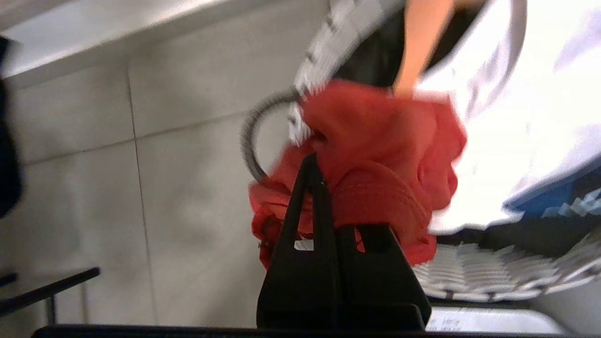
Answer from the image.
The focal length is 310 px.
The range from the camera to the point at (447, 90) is 299 mm.
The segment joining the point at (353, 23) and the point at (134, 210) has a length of 810 mm.
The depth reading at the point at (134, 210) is 899 mm.
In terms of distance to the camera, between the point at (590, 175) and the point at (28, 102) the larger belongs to the point at (28, 102).
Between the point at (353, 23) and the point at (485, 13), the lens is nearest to the point at (485, 13).
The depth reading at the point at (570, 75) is 250 mm.
